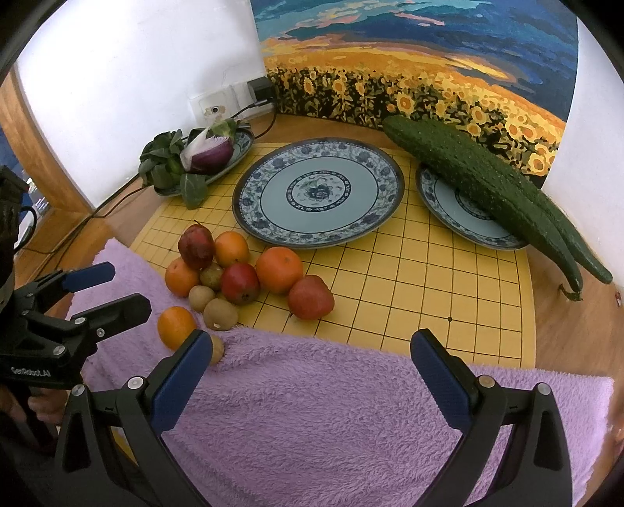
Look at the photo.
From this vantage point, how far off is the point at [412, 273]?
Roughly 0.178m from the viewpoint.

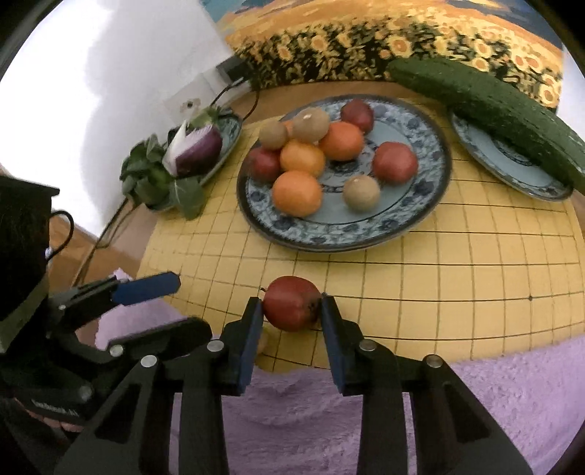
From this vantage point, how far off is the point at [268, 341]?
Roughly 0.135m from the viewpoint.

